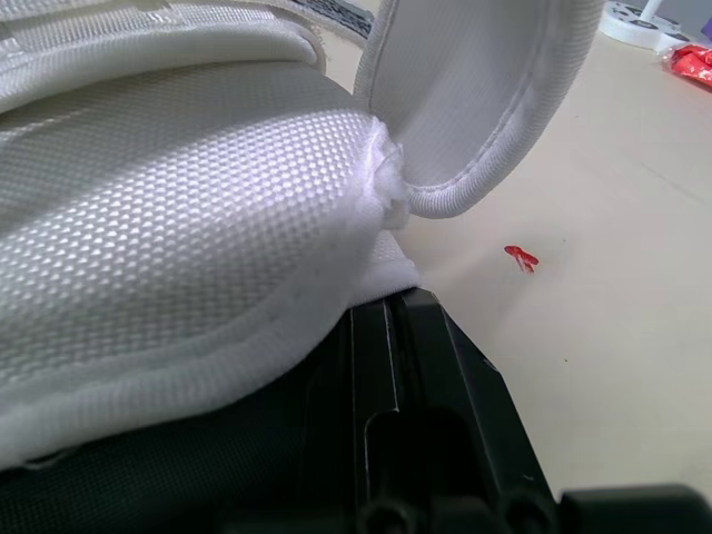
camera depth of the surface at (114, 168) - 6 cm.
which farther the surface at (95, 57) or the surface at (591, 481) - The surface at (591, 481).
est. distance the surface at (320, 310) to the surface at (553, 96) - 5 cm.
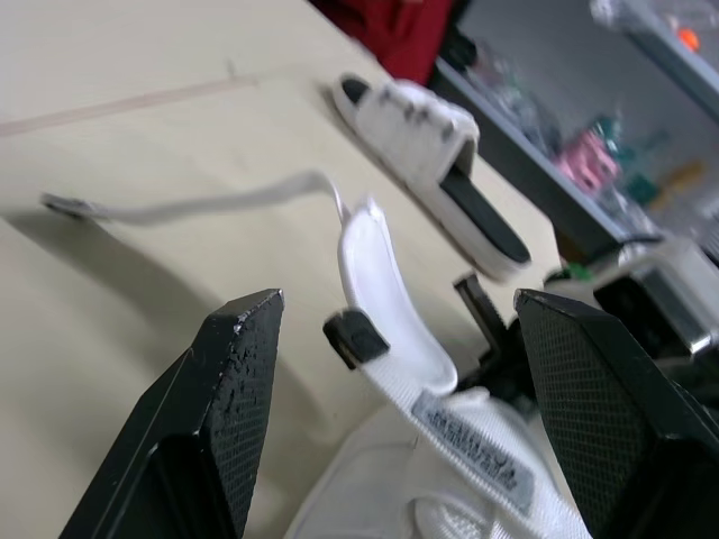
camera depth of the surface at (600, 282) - 20 cm.
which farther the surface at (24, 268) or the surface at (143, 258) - The surface at (143, 258).
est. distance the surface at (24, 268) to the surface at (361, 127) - 32 cm.
